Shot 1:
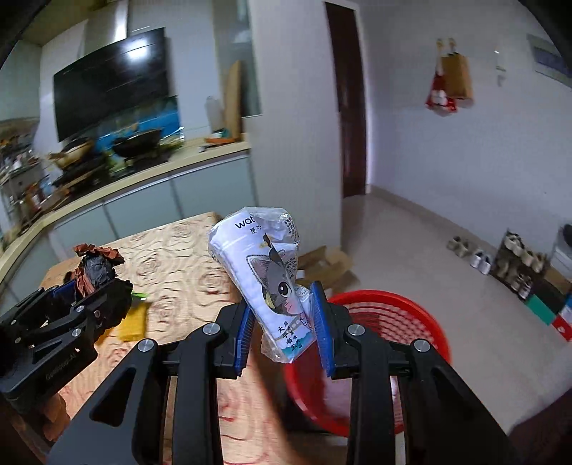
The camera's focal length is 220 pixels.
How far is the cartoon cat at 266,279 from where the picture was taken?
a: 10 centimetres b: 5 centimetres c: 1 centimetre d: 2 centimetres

a

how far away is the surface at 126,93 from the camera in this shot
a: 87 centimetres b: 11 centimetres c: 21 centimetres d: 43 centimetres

a

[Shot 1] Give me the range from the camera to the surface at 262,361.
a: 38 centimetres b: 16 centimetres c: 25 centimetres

c

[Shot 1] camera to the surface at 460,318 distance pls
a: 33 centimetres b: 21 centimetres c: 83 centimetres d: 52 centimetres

c

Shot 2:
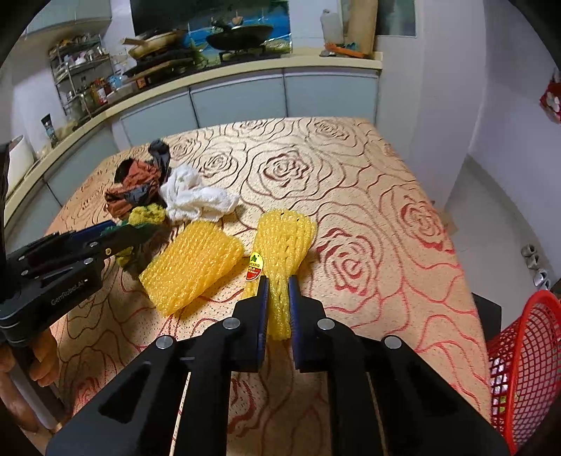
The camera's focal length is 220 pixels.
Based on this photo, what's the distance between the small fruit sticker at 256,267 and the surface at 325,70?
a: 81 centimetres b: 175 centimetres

a

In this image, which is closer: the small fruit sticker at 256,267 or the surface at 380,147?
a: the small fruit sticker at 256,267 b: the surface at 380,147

a

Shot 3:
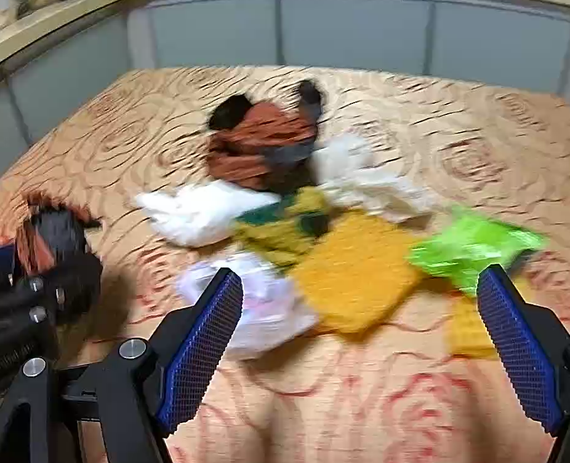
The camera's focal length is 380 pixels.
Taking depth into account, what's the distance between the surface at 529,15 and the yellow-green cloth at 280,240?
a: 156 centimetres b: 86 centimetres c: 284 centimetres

b

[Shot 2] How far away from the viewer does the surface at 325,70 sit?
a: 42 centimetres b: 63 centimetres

b

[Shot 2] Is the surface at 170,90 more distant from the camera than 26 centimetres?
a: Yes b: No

a

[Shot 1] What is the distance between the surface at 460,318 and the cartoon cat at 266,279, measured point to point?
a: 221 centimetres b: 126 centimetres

b

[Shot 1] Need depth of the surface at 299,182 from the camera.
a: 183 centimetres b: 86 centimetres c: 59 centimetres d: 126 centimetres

b

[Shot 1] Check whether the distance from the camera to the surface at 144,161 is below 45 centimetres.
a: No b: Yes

a

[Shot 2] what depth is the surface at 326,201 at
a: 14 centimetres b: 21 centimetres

b

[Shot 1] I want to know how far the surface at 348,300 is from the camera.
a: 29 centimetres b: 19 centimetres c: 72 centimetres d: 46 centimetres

a

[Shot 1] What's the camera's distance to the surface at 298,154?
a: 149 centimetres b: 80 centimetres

b

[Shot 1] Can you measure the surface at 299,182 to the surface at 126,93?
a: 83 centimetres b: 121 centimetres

b

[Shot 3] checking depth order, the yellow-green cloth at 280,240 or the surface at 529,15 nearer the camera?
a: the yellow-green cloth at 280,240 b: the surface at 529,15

a

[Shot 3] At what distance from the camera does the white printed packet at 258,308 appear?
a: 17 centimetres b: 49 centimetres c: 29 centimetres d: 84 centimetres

a

